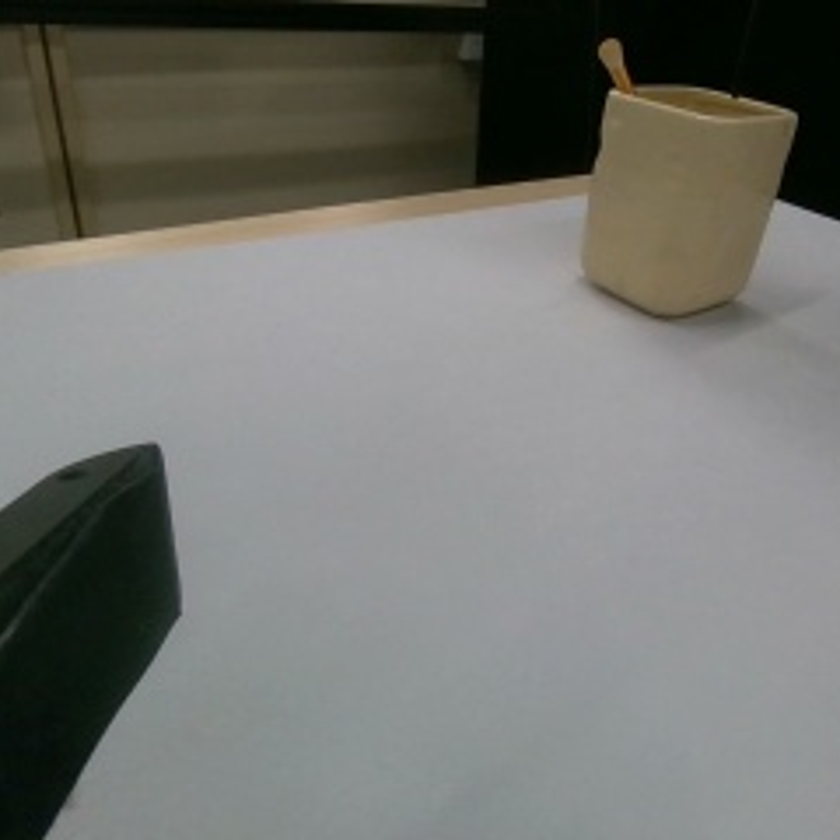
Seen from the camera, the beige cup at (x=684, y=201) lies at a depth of 0.392 metres.
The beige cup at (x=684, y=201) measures 0.099 metres across.
